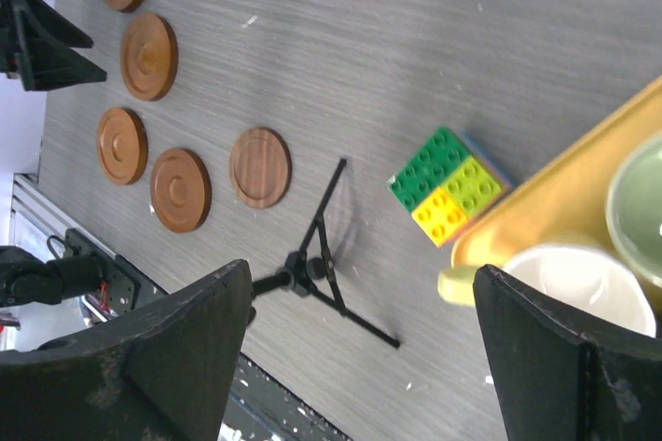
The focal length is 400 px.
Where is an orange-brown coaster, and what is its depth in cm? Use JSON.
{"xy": [181, 180], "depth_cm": 51.6}
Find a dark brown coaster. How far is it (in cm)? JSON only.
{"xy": [260, 166], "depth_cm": 45.0}
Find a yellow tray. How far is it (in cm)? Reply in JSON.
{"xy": [554, 208], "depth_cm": 31.2}
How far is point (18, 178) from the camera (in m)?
0.753
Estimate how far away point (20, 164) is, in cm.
75.3
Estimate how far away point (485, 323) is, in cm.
13.5
